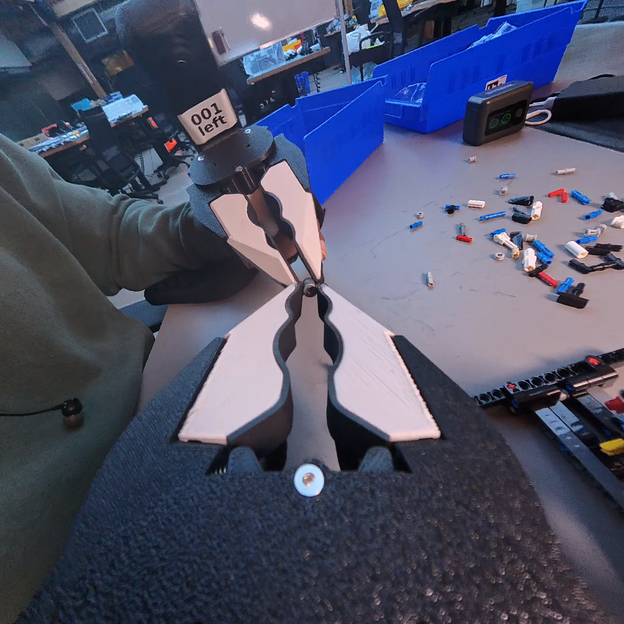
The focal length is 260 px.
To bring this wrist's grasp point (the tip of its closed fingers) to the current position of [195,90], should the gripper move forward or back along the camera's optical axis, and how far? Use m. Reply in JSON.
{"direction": "forward", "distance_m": 0.022}

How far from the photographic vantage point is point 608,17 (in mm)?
3092

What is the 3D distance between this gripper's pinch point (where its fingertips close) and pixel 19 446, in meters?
0.213

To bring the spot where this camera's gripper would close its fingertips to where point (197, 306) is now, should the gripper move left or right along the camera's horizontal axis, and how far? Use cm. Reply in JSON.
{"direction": "left", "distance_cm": 14.5}

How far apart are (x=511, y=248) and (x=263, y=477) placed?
0.293 meters

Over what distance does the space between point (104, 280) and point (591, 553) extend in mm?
507

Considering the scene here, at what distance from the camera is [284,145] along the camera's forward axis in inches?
7.97

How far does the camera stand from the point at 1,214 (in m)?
0.230

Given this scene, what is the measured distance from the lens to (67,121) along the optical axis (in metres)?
4.349

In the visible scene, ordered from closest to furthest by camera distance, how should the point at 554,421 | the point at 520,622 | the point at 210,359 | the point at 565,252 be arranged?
the point at 520,622 → the point at 210,359 → the point at 554,421 → the point at 565,252

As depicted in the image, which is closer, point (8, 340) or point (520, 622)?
point (520, 622)

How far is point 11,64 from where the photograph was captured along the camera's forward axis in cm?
409.4

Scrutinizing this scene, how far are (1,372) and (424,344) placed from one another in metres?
0.304

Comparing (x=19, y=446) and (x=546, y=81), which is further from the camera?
(x=546, y=81)

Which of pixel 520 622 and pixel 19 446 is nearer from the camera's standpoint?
pixel 520 622

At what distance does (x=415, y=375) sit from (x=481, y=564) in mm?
44

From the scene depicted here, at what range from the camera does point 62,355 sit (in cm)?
21.6

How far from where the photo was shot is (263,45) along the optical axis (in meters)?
1.830

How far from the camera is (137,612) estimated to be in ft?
0.122

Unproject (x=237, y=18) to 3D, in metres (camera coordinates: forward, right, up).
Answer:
(1.722, -0.491, 1.931)

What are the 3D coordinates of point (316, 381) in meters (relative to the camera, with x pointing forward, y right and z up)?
(0.213, 0.004, -0.056)

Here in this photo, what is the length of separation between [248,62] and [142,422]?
3.198 metres

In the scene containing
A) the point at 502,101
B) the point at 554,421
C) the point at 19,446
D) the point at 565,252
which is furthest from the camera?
the point at 502,101

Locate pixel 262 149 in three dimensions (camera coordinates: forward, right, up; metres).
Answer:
(0.198, -0.037, 0.123)

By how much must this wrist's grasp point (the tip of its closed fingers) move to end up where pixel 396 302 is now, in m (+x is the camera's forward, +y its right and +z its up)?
(0.093, 0.079, -0.005)

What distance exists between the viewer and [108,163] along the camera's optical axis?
110.92 inches

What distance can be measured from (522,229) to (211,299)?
34.9cm
